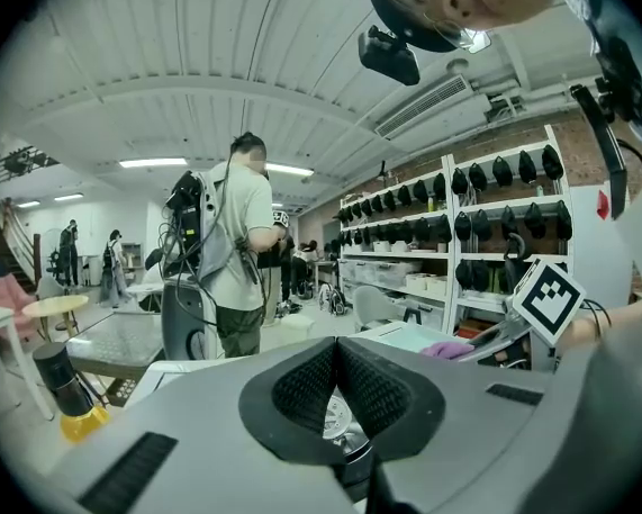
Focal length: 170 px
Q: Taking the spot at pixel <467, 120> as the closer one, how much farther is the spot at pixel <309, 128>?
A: 1.03 metres.
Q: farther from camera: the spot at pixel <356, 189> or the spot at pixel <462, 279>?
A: The spot at pixel <356, 189>.
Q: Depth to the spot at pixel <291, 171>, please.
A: 3.01 metres.
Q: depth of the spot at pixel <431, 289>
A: 1.65 metres.
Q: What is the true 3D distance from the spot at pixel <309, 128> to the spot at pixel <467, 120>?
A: 2.23 metres.
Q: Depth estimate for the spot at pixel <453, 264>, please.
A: 1.38 metres.
